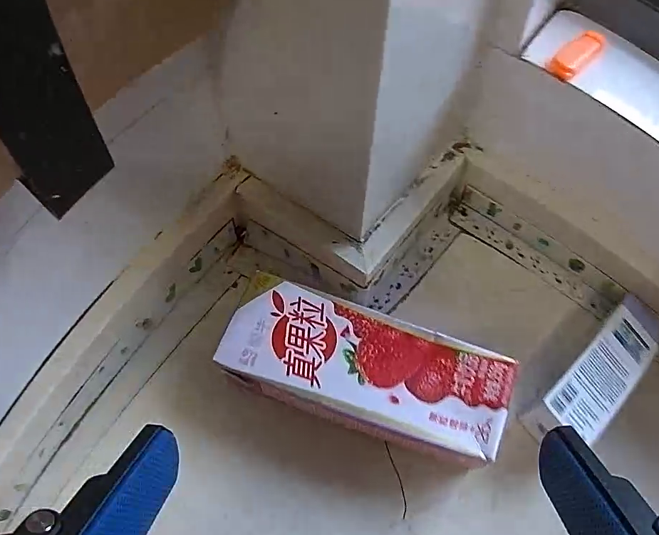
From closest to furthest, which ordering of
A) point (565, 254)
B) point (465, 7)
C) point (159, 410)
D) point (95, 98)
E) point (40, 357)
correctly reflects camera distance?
point (95, 98) → point (465, 7) → point (40, 357) → point (159, 410) → point (565, 254)

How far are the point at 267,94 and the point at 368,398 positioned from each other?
133 mm

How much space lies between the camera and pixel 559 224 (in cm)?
23.5

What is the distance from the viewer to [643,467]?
0.18 metres

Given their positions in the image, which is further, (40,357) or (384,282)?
(384,282)

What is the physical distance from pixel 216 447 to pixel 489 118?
22.9 cm

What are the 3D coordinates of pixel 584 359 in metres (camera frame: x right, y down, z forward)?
(0.125, 0.043, 0.186)

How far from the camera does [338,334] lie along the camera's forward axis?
0.19m

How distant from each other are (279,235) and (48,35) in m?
0.17

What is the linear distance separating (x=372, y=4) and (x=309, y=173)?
0.309 feet

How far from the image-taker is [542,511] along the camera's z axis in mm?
179

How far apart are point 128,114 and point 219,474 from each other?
0.17 metres

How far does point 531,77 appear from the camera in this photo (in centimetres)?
19.3

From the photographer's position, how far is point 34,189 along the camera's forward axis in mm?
88

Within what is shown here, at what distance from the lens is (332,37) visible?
13.0 cm

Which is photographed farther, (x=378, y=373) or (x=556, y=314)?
(x=556, y=314)

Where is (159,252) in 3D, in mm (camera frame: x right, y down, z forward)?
(-86, -9, 212)

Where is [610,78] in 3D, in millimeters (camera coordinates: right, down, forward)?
(147, -105, 184)

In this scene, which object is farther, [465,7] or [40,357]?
[40,357]

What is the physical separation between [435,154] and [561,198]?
8.0cm

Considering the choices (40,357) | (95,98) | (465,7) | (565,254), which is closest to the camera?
(95,98)

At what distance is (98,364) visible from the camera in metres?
0.20

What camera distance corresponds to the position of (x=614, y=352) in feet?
0.61
